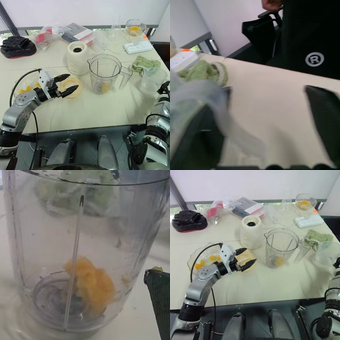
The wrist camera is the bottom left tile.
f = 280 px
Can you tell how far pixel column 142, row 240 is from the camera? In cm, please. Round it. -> It's roughly 21 cm from the lens.
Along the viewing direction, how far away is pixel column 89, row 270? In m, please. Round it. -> I'd estimate 0.21 m.
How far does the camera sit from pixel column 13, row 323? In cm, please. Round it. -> Its depth is about 27 cm.
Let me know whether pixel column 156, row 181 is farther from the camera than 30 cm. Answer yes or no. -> no
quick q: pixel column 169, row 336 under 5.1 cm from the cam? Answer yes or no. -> no
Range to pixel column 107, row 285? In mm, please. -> Looks like 225 mm.
